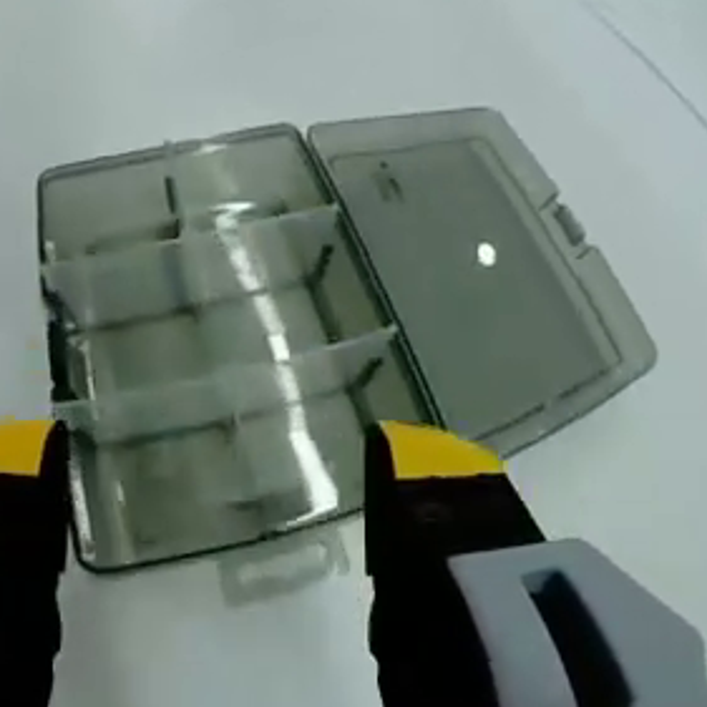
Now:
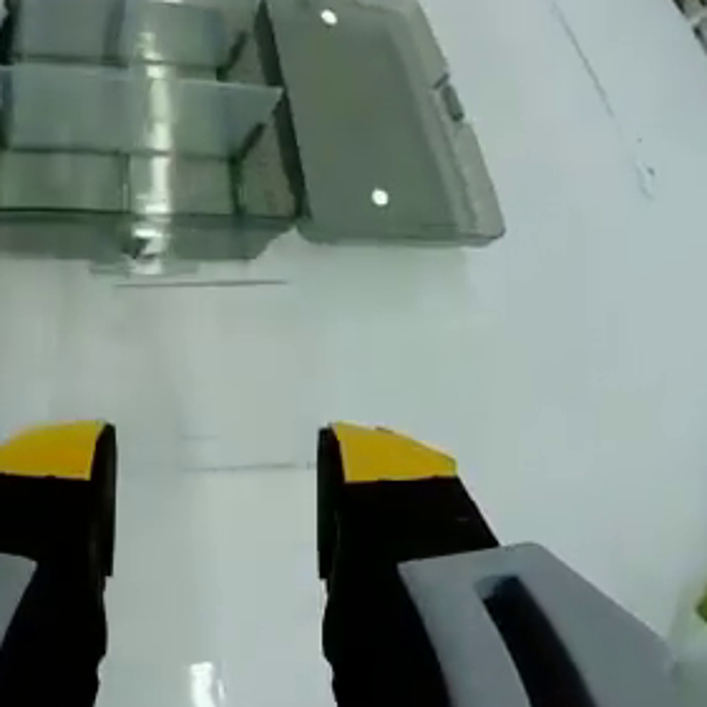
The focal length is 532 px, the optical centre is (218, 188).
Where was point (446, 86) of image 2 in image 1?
[557, 207]
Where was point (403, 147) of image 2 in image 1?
[533, 306]
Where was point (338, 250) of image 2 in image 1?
hidden
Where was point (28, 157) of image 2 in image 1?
[129, 451]
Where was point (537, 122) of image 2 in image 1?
[644, 181]
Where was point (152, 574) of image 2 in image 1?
out of view
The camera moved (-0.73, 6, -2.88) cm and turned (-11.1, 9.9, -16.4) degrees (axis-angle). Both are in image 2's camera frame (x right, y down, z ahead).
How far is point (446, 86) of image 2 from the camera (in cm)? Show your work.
Same point in image 1: (557, 207)
Lens distortion: too large to triangulate
Depth ≈ 27.0 cm
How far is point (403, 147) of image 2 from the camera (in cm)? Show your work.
Same point in image 1: (533, 306)
Lens distortion: too large to triangulate
Depth ≈ 24.5 cm
